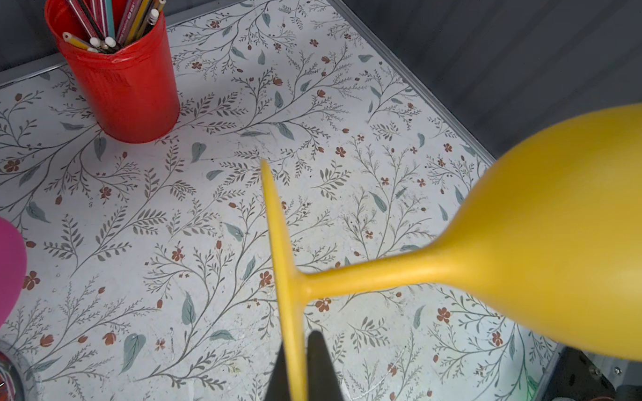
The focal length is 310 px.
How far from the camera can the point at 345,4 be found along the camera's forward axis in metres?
0.67

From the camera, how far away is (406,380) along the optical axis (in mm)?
395

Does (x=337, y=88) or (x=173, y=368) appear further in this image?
(x=337, y=88)

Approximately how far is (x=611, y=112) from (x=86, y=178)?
457 mm

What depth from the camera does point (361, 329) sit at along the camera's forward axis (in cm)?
40.0

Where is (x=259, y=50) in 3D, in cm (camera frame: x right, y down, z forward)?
(-10.5, -23.9, 51.1)

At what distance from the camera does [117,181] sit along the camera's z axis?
373 millimetres

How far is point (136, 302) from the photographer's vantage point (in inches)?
13.28

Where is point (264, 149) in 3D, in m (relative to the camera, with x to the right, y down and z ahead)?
(-0.083, -0.069, 0.447)

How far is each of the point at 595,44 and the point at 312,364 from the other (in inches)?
22.42

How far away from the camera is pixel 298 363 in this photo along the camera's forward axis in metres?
0.07

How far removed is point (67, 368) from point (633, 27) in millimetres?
736

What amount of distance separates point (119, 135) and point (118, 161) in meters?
0.03

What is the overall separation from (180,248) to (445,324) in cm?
34.6

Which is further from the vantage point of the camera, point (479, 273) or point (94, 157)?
point (94, 157)

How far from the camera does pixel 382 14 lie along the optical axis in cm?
63.8

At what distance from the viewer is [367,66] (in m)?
0.57

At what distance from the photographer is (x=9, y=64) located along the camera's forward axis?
1.298ft

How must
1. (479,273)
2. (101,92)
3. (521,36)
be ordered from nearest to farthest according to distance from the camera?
(479,273) → (101,92) → (521,36)

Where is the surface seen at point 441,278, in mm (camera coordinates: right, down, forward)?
(37, 22, 102)

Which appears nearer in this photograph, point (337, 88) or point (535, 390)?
point (535, 390)

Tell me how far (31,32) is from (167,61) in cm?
23.5

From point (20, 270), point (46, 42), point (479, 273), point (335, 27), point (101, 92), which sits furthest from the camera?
point (335, 27)
